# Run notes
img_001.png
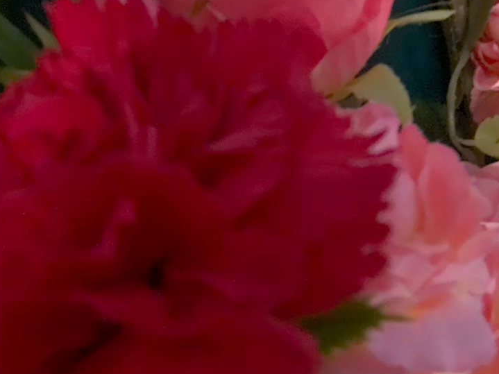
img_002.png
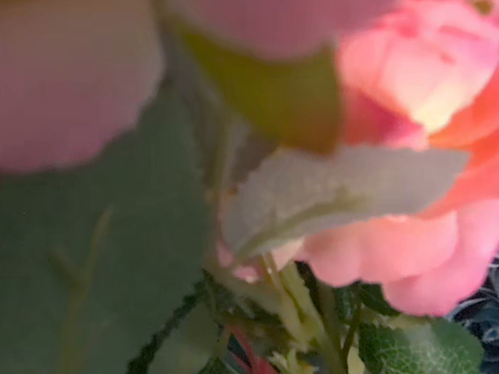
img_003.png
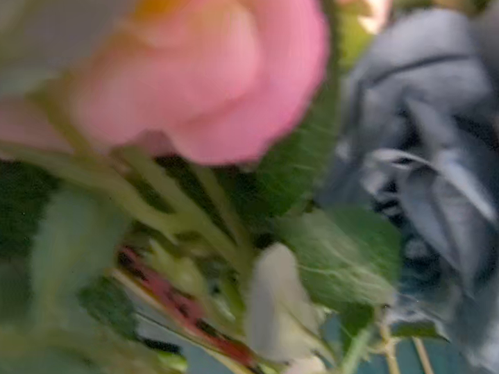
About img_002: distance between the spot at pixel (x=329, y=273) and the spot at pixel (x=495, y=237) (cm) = 3.0
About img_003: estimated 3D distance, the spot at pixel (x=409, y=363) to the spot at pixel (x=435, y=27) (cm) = 17.0
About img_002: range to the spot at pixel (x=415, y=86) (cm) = 5.3
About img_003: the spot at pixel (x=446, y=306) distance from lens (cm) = 11.5
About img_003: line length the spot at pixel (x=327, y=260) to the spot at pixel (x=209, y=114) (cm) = 5.2
